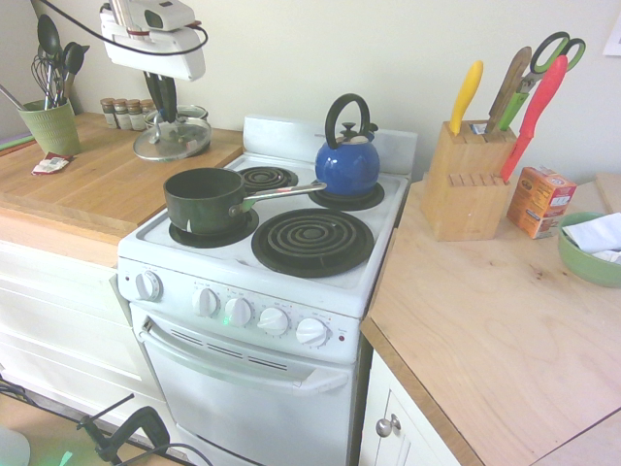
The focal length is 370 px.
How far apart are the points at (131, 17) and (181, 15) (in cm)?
7.7
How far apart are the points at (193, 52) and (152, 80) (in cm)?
11.8
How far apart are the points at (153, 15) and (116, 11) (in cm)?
6.6
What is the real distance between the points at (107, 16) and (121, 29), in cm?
4.9
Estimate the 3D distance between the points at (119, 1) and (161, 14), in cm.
6.7
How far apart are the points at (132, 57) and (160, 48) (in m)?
0.076
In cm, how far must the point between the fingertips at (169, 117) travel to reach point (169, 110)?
2.6
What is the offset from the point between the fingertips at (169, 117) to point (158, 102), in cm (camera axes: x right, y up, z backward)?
-0.9, 2.1, 2.8
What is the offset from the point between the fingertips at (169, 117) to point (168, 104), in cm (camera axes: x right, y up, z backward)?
1.0, 1.5, 3.3
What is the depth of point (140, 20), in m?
0.579
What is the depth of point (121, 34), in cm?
64.2
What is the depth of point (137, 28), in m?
0.602
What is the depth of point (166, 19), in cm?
56.4
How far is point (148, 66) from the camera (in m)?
0.653
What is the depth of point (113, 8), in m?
0.582
